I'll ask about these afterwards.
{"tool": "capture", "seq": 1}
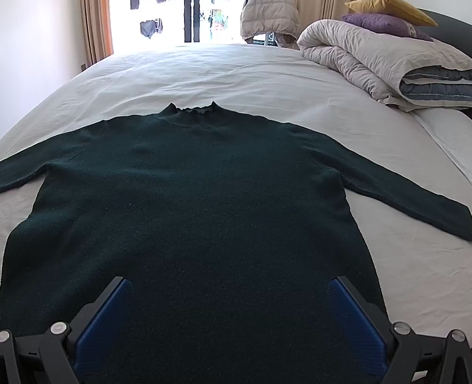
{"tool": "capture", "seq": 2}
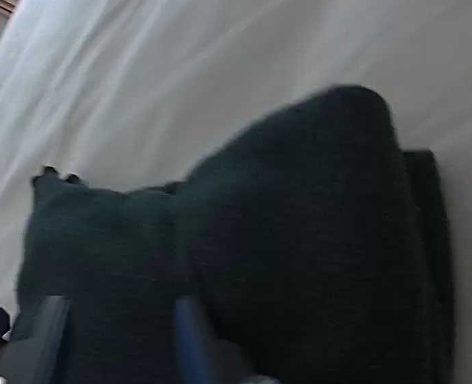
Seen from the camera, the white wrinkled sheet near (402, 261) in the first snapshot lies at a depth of 0.24 m.
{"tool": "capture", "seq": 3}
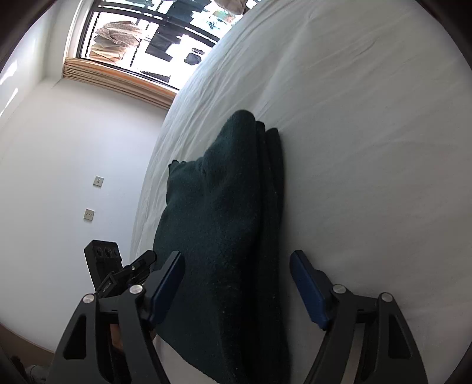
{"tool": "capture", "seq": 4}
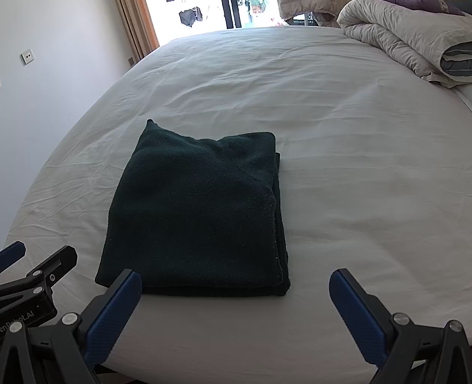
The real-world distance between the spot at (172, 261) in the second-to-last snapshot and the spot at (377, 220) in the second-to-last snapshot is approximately 0.11 m.
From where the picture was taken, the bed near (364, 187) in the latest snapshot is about 0.29 m away.
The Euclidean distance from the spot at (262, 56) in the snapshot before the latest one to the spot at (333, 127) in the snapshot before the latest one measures 0.23 m.
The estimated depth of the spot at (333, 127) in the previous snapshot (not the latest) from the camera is 0.10 m.
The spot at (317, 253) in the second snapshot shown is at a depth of 0.10 m.
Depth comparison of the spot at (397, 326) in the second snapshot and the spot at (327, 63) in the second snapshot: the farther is the spot at (327, 63) in the second snapshot.
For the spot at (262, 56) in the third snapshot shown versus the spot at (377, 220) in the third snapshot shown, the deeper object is the spot at (262, 56) in the third snapshot shown.
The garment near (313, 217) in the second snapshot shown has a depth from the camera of 0.10 m.
